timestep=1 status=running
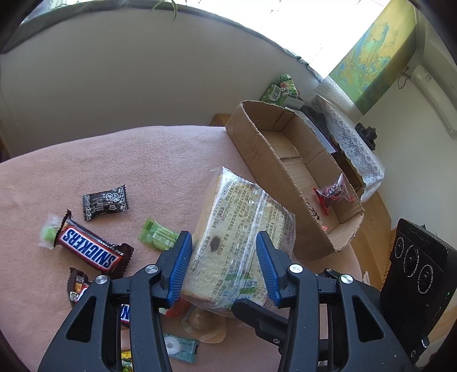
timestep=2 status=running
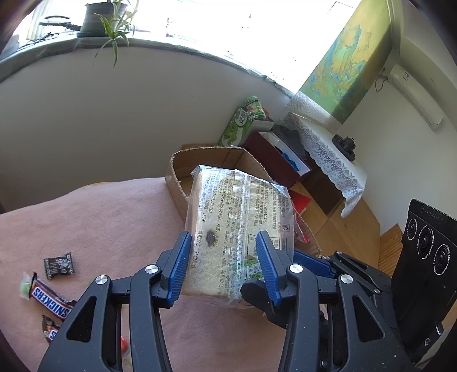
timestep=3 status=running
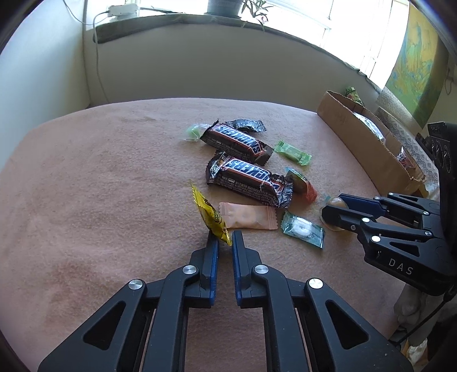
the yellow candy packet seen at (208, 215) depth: 10.2 centimetres.
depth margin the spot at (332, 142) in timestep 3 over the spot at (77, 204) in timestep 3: 14.0 centimetres.
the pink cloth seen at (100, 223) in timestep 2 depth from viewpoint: 19.6 centimetres.
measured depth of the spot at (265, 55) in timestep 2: 74.1 centimetres.
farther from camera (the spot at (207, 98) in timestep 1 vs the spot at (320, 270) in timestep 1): The spot at (207, 98) in timestep 1.
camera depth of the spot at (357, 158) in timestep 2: 170.5 centimetres.
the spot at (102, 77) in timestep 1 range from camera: 34.9 centimetres.
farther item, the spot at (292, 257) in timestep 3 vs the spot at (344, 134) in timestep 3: The spot at (344, 134) in timestep 3.
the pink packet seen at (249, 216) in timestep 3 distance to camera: 14.1 centimetres.
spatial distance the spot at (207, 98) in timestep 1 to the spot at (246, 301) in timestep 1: 73.0 centimetres.
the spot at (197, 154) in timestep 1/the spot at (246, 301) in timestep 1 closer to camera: The spot at (246, 301) in timestep 1.
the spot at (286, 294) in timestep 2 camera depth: 6.6 centimetres.
